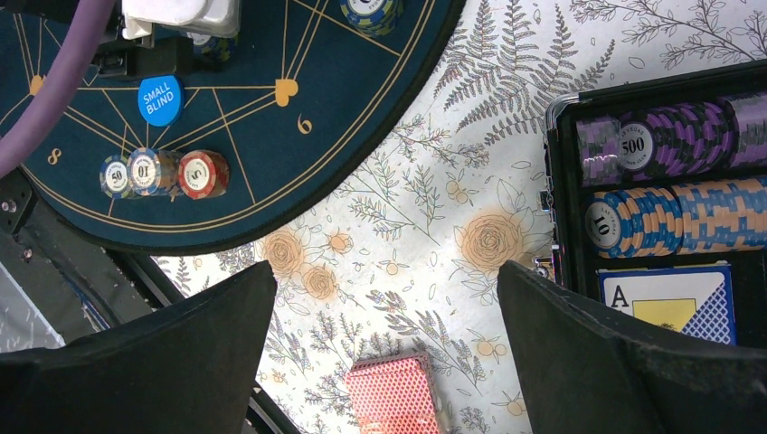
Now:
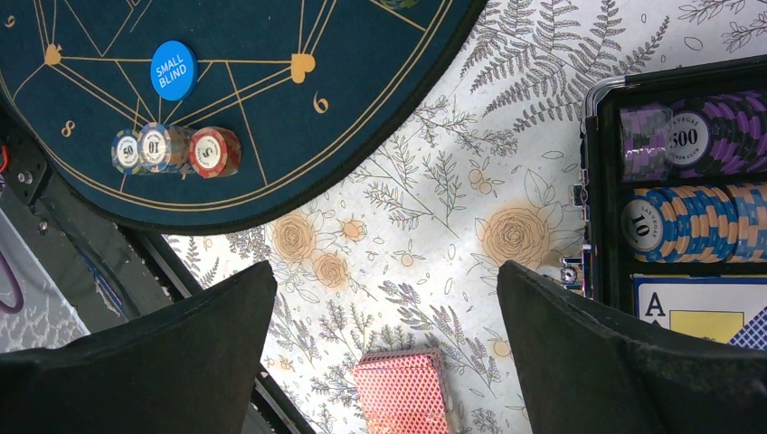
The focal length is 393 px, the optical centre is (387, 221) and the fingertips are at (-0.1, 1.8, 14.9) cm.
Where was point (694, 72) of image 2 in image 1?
[638, 88]
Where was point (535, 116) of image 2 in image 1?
[504, 130]
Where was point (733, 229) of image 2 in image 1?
[679, 224]
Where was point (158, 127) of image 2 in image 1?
[147, 151]
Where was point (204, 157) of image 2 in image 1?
[193, 179]
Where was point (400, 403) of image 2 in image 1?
[391, 407]
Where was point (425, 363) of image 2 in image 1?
[414, 365]
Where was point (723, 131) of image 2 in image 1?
[664, 139]
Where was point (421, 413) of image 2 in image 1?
[412, 415]
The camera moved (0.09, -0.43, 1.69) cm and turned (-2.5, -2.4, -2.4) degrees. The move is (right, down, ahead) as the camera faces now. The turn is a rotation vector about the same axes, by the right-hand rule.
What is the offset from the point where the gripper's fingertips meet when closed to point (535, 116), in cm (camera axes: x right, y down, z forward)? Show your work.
Match in image 1: (504, 130)
Lens distortion: small
Without the rotation = (504, 130) rotated by (2.5, 2.4, 2.4) degrees = (528, 116)
Shift in x = 528 - 535 = -7 px, too small to triangulate
Depth by eye ≈ 24.7 cm
Right of the camera = (x - centre x) × depth / focal length = (535 - 387) × 24.7 / 393 = 9.3 cm
Down from the camera = (y - centre y) × depth / focal length = (116 - 221) × 24.7 / 393 = -6.6 cm
Offset = (right, down, depth) - fingertips = (9.3, -6.6, 24.7) - (-0.1, 1.8, 14.9) = (9.4, -8.4, 9.8) cm
If I closed now, would that point be between the fingertips? no
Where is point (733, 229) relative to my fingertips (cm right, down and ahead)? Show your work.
Match in image 1: (679, 224)
Lens distortion: small
Without the rotation = (679, 224) rotated by (2.5, 2.4, 2.4) degrees = (705, 220)
Shift in x = 705 - 733 = -28 px
Pixels from centre = 705 - 387 = 318 px
Depth = (focal length × move right - pixels from centre × move ahead) / shift = (393 × 0.09 - 318 × 1.69) / (-28) = (35.37 - 537.42) / (-28) = -502.05 / (-28) = 17.9 cm
Right of the camera ≈ 16.0 cm
Down from the camera ≈ 0.4 cm
Offset = (right, down, depth) - fingertips = (16.0, 0.4, 17.9) - (-0.1, 1.8, 14.9) = (16.1, -1.4, 3.0) cm
If I closed now, would that point be between the fingertips? no
